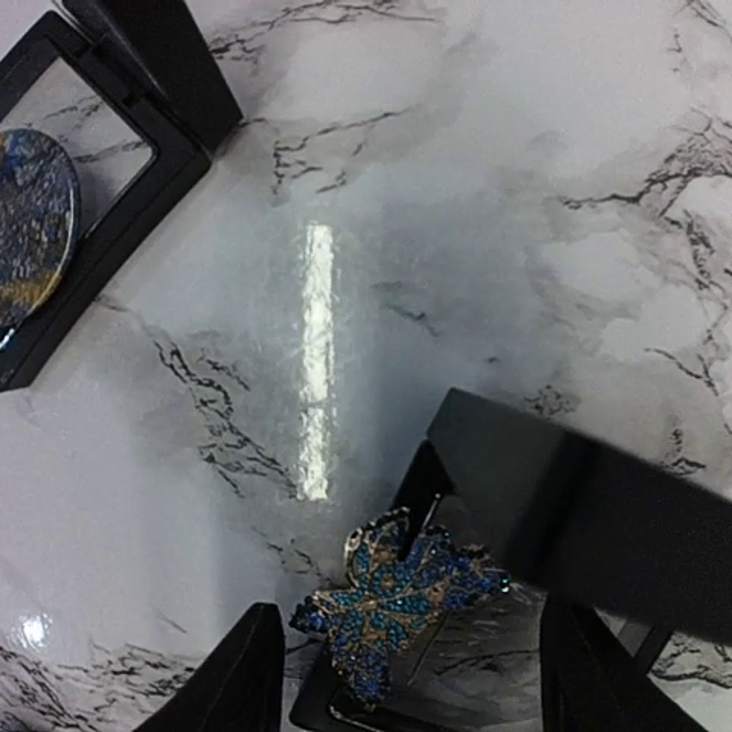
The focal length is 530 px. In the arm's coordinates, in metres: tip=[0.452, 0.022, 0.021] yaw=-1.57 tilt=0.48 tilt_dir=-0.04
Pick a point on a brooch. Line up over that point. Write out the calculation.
Brooch: pixel (401, 590)
Spot straight below the gripper: (399, 618)
Error right in the picture ≈ 0.000 m
Error up in the picture ≈ 0.006 m
Picture right, in the arm's axes = (cos(yaw), sin(yaw)) = (cos(-1.57), sin(-1.57)) = (0.001, -1.000)
Picture up, in the arm's axes = (-sin(yaw), cos(yaw)) = (1.000, 0.001)
Move = error right * picture right + error up * picture up = 0.000 * (0.001, -1.000) + 0.006 * (1.000, 0.001) = (0.006, 0.000) m
New position = tip + move = (0.452, 0.022) + (0.006, 0.000) = (0.458, 0.022) m
Length of the move = sqrt(0.006^2 + 0.000^2) = 0.006 m
Lined up before moving (within 0.02 m)? 0.006 < 0.02, so yes
